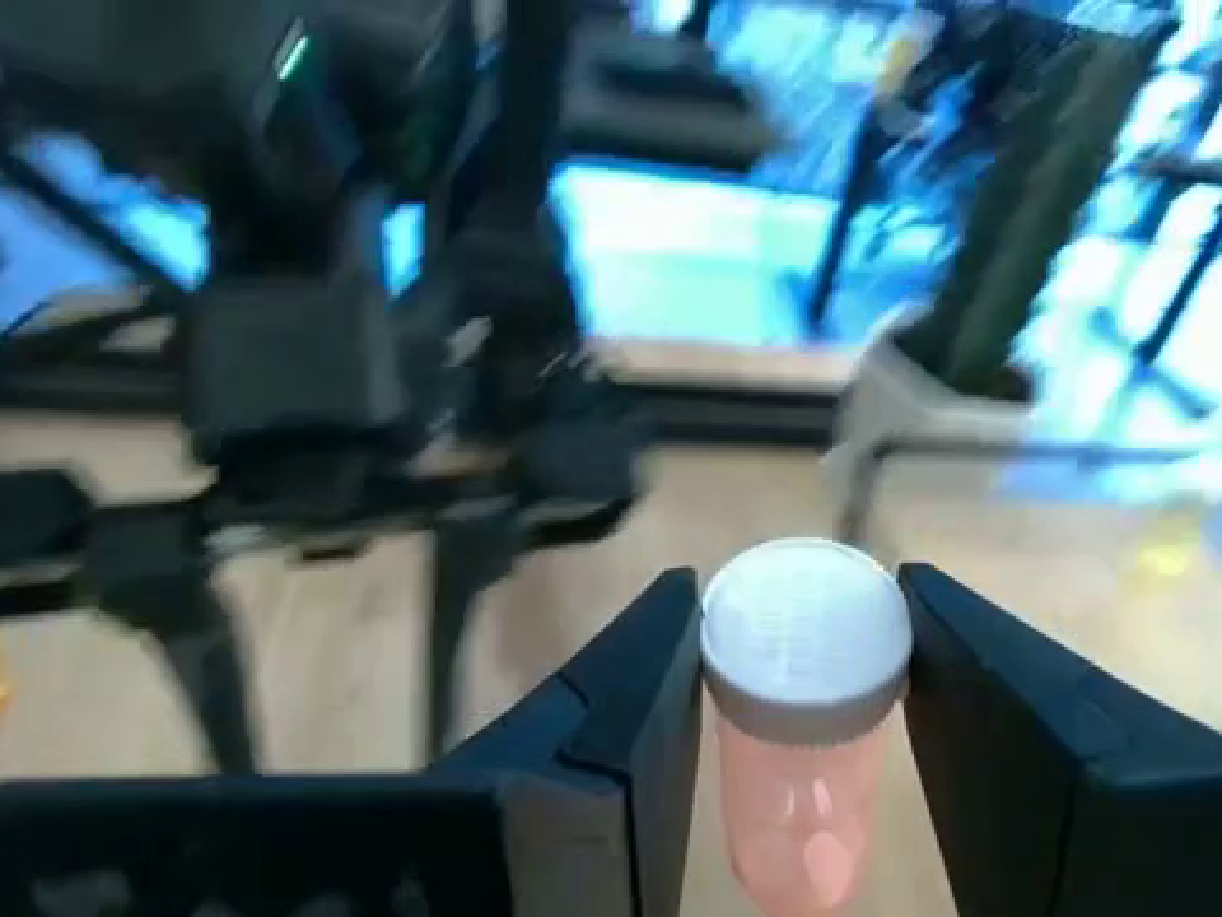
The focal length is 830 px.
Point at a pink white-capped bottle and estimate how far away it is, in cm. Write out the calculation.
Position in the image: (803, 632)
Endpoints: (719, 728), (884, 728)
Span in the image = 884 - 719 = 165 px
Real span ≈ 2.0 cm
Depth = focal length · real span / span in the image = 830 · 2.0 / 165 = 10.1 cm
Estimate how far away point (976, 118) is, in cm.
216.5
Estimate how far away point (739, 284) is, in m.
3.06
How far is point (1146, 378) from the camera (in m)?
3.07
